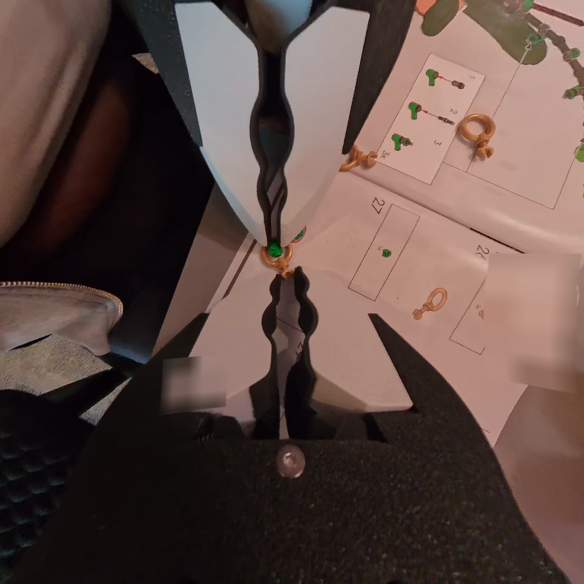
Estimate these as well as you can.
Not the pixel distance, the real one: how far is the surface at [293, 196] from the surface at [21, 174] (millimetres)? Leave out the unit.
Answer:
151
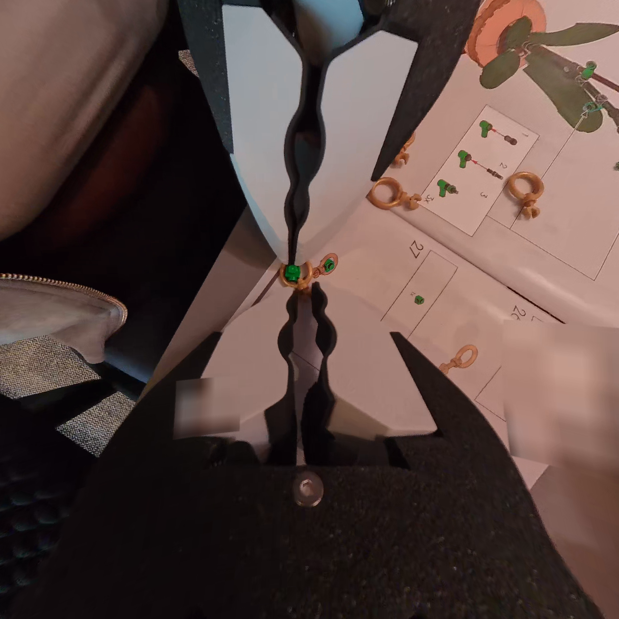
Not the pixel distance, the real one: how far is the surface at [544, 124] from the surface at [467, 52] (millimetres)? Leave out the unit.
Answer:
66
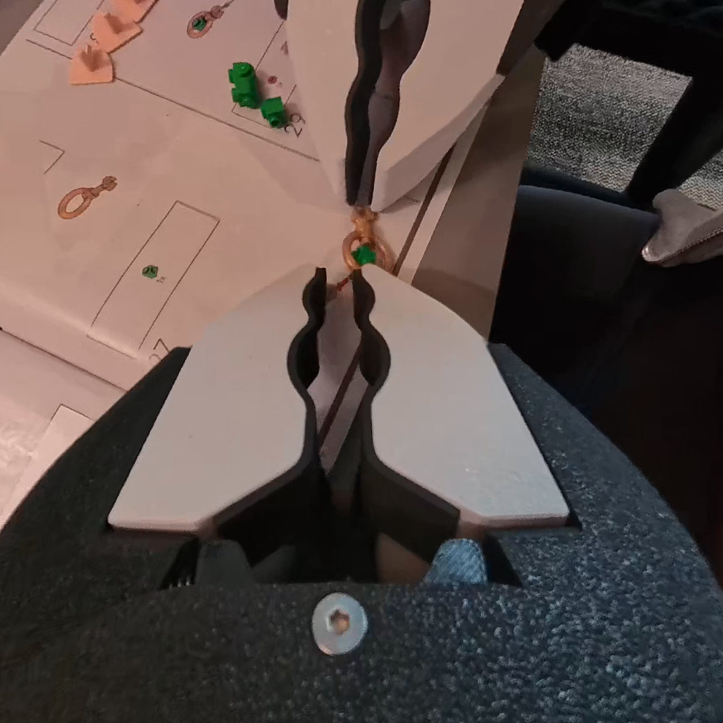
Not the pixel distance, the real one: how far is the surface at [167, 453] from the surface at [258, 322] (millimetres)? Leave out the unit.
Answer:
36
